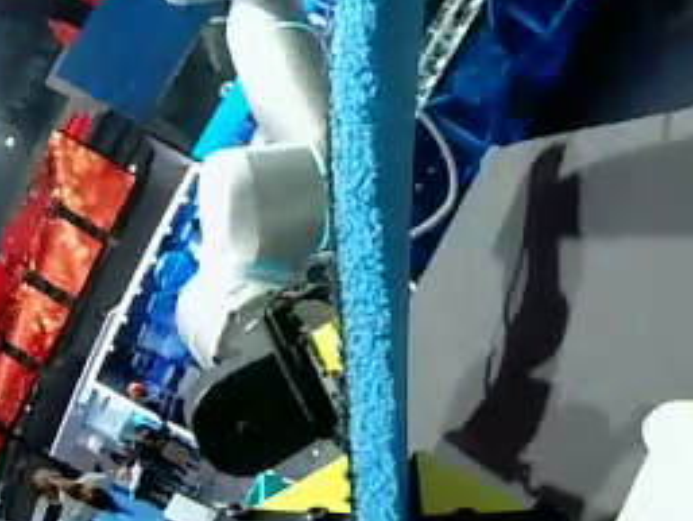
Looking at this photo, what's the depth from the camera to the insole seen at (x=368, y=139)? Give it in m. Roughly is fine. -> 0.06 metres.
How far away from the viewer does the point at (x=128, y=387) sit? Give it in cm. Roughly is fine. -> 581 centimetres.
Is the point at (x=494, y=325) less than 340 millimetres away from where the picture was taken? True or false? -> False.
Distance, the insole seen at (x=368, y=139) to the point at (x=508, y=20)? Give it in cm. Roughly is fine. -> 275 centimetres.
